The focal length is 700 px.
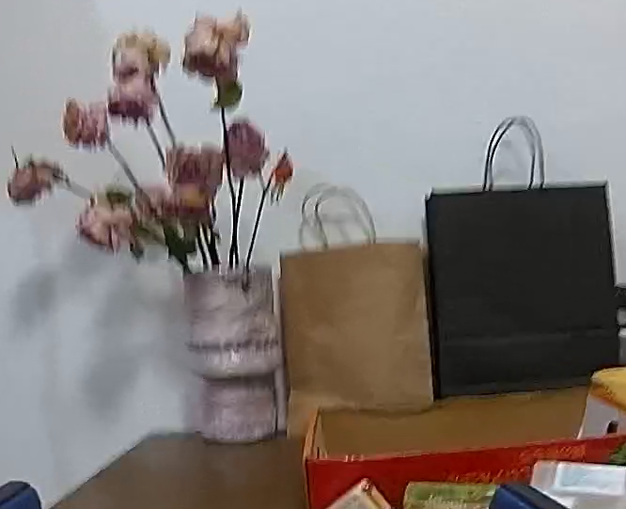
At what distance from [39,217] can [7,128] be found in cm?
16.9

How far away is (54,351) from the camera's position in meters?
1.079

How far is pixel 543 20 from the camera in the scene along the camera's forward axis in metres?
1.022

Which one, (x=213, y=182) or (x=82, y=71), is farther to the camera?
(x=82, y=71)

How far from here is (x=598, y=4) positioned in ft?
3.328

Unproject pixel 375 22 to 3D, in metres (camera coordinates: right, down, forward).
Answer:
(0.099, -0.360, 1.046)

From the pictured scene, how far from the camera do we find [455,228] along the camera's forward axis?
92.5 cm

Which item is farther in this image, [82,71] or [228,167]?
[82,71]

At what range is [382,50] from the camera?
3.424ft

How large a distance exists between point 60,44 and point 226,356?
1.976 feet

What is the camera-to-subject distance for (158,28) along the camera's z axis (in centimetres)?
107.7

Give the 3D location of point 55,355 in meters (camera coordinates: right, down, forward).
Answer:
(-0.417, 0.160, 1.079)

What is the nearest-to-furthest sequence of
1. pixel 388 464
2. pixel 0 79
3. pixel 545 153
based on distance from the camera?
1. pixel 388 464
2. pixel 545 153
3. pixel 0 79

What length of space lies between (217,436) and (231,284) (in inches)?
8.34

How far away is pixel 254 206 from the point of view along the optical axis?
1.051m

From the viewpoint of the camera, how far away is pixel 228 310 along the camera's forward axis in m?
0.928

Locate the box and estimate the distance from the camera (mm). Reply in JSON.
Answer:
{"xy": [459, 462], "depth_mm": 554}

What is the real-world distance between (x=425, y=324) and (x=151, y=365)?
16.83 inches
